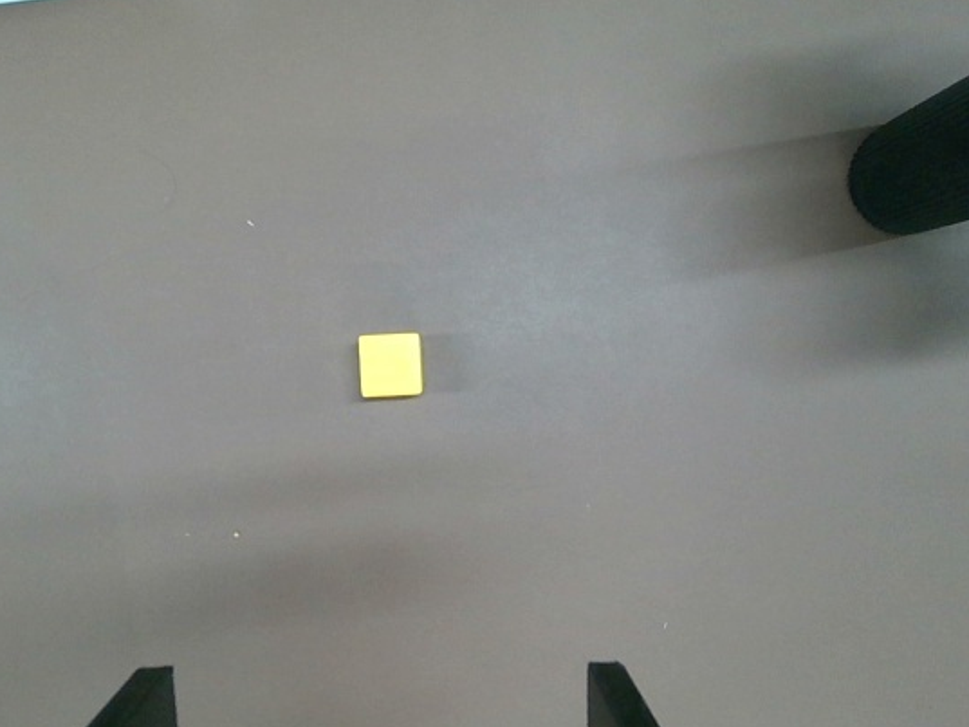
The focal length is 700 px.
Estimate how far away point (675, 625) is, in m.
0.622
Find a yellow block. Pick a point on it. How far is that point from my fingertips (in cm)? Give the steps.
Where the fingertips would meet: at (382, 677), depth ≈ 16.4 cm
Yellow block: at (390, 356), depth ≈ 56.8 cm
Forward = object depth − fingertip depth = 56.8 − 16.4 = 40.4 cm
Right of the fingertips ≈ -2.0 cm
Down from the fingertips ≈ -11.4 cm
Distance = √(forward² + right² + down²) = √(40.4² + (-2.0)² + (-11.4)²) = 42.0 cm
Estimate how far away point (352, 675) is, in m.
0.635
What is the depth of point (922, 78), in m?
0.579
